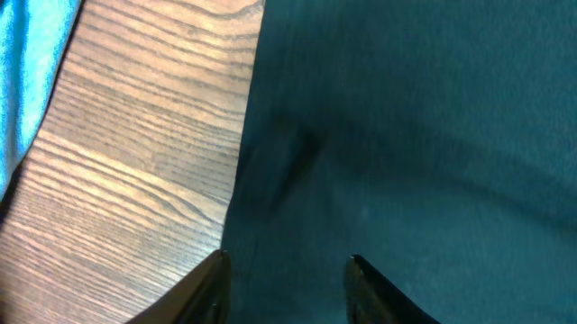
Taken left-right from the claw, the cloth at (x=407, y=162) is located 2.5 inches to the right.
Only counting the approach direction, the cloth at (x=407, y=162) is forward of the fingertip plane by 2.7 inches.
